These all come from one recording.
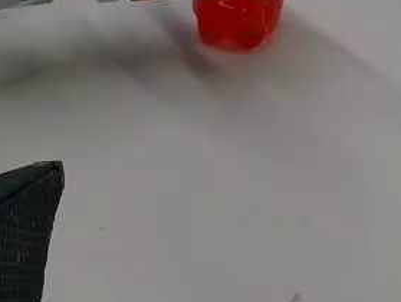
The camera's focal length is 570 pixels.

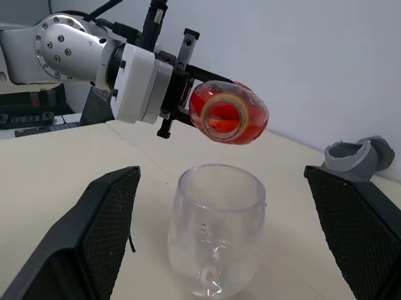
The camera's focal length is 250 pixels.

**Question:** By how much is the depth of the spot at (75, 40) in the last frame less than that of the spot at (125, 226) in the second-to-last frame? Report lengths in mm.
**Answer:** 49 mm.

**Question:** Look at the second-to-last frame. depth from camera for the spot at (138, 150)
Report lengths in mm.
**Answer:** 294 mm.

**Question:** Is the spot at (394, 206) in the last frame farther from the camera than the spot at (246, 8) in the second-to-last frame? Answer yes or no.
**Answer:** No.

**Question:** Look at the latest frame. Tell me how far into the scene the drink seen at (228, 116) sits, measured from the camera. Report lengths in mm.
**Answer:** 176 mm.

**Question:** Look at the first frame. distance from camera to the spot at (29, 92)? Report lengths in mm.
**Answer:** 323 mm.

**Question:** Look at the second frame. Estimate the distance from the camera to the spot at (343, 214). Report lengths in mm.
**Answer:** 77 mm.

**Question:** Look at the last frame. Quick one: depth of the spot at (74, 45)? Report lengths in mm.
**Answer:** 211 mm.

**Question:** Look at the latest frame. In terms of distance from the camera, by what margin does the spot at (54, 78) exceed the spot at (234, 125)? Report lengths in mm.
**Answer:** 52 mm.

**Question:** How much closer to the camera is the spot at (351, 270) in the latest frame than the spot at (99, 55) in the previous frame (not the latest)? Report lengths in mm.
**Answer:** 282 mm.

